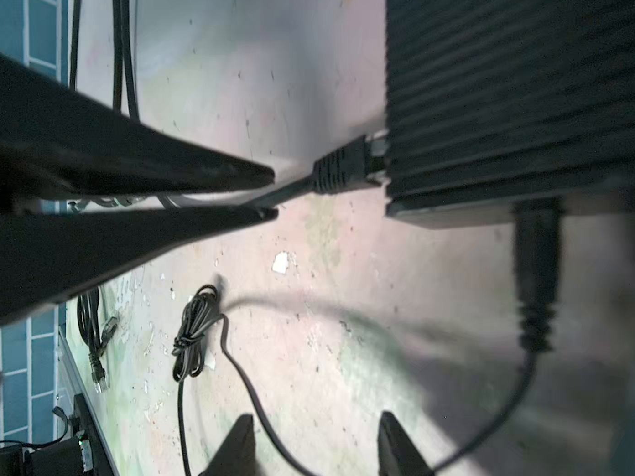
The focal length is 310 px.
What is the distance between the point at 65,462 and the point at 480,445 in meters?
0.492

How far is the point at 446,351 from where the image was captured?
0.313ft

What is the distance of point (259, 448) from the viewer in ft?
0.522

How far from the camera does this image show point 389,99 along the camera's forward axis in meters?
0.077

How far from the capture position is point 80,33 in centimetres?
42.6

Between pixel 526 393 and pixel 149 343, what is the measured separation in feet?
0.926

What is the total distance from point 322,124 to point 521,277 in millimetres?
92

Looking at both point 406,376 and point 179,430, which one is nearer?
point 406,376

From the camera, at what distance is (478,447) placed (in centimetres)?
8.9

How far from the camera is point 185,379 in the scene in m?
0.219

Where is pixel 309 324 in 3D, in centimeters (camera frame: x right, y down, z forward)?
(-0.3, 3.6, 13.4)

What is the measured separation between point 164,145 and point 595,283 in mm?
106

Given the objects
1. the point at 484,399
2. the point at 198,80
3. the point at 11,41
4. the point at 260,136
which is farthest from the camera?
the point at 11,41

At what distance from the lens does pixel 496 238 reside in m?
0.087

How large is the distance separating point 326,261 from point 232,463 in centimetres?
7.5

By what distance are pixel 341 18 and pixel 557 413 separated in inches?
5.46

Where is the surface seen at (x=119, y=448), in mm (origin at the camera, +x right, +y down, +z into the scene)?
(-225, 224, 334)

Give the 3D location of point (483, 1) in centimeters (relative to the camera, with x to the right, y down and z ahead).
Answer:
(3.2, -4.3, 6.3)

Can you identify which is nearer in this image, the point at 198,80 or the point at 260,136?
the point at 260,136

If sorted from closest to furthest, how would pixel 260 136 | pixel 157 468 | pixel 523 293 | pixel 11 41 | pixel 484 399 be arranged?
pixel 523 293 < pixel 484 399 < pixel 260 136 < pixel 157 468 < pixel 11 41

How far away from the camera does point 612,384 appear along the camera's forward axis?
71 millimetres

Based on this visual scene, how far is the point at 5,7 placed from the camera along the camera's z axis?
0.482m

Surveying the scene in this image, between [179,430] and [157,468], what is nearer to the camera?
[179,430]
